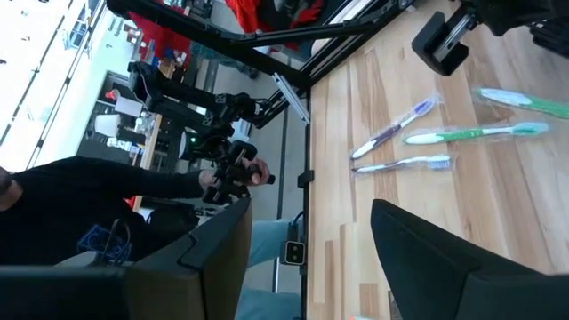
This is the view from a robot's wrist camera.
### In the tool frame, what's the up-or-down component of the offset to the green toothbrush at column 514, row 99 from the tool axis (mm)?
up 5 mm

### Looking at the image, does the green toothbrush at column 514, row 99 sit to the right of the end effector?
yes

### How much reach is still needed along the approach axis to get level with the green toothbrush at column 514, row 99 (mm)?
251 mm

